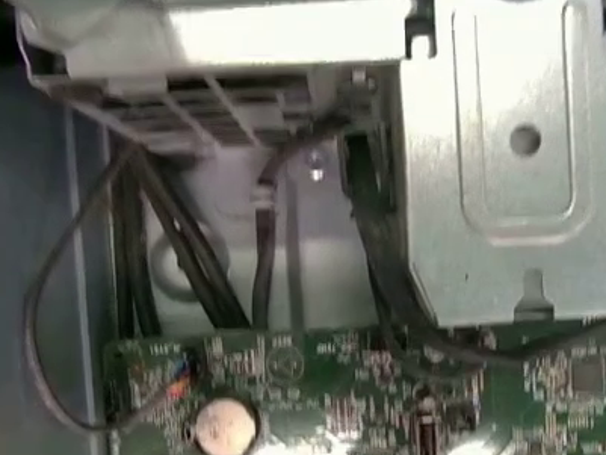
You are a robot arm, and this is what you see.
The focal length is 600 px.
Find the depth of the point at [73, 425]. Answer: ~16.9 cm
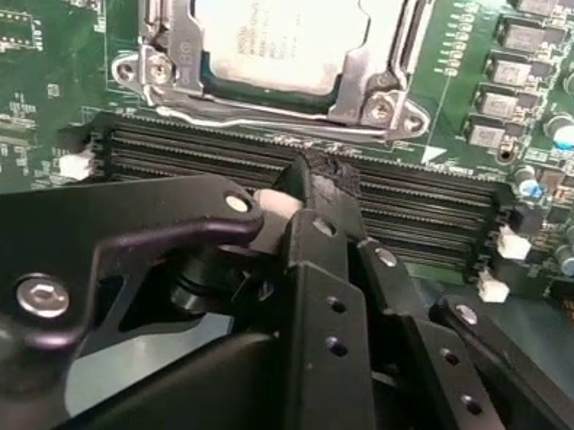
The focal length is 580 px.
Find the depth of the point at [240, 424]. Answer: ~7.1 cm
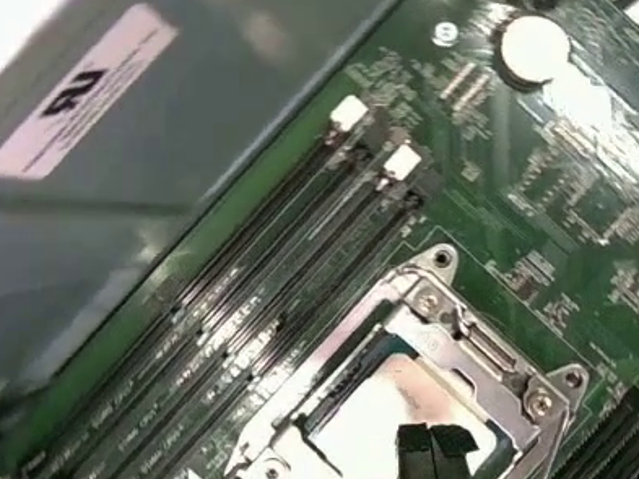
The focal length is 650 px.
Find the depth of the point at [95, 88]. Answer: ~9.0 cm
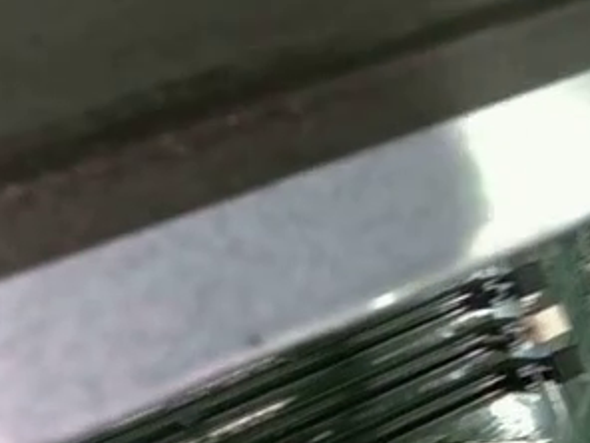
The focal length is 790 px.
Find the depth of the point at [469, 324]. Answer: ~18.5 cm
